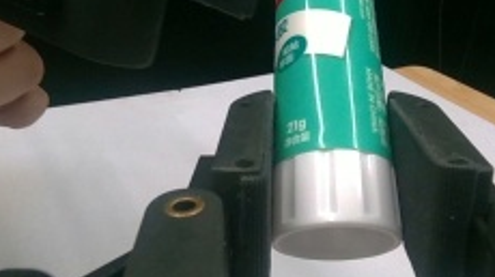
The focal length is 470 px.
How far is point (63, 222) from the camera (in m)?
0.278
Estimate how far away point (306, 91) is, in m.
0.084
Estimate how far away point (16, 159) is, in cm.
32.8
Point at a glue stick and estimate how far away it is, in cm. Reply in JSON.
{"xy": [334, 194], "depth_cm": 7.3}
